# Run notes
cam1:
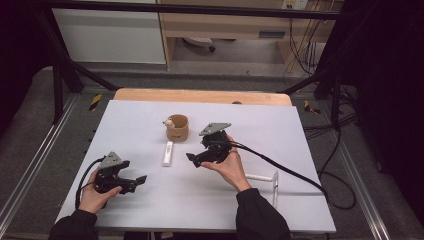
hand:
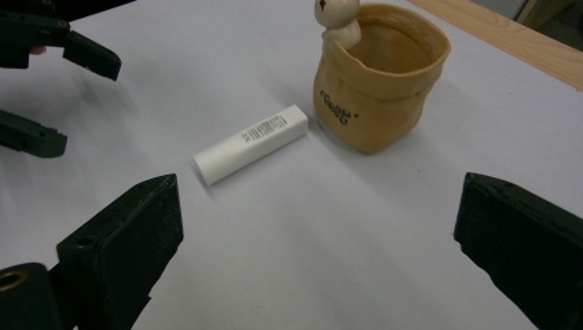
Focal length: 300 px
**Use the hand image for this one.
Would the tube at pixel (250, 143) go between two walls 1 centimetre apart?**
no

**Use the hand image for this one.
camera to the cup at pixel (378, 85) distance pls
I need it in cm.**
about 17.5 centimetres

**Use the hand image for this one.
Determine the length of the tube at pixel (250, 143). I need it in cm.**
about 8.6 centimetres

